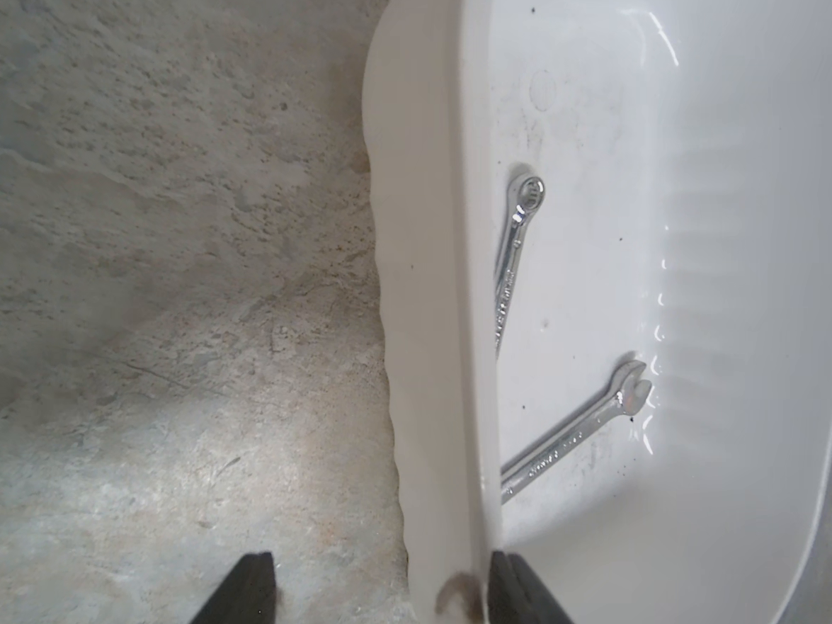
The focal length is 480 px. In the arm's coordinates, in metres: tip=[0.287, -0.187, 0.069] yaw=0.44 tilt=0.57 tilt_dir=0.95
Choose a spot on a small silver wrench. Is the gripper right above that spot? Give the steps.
Small silver wrench: pixel (629, 390)
Spot straight below the gripper: (299, 431)
Gap right in the image ≈ 0.140 m
Gap up in the image ≈ -0.011 m (measured parallel to the ground, though from here the point appears above the landing spot)
Image right, in the arm's axes = (cos(yaw), sin(yaw)) = (cos(0.44), sin(0.44)) = (0.905, 0.426)
Image up, in the arm's axes = (-sin(yaw), cos(yaw)) = (-0.426, 0.905)
Move = gap right · image right + gap up · image up = 0.140 · (0.905, 0.426) + (-0.011) · (-0.426, 0.905) = (0.131, 0.050) m
New position = tip + move = (0.287, -0.187) + (0.131, 0.050) = (0.418, -0.137) m
Distance to move = √(0.131² + 0.050²) = 0.140 m
Lined up (within 0.02 m)? 0.140 ≥ 0.02, so no
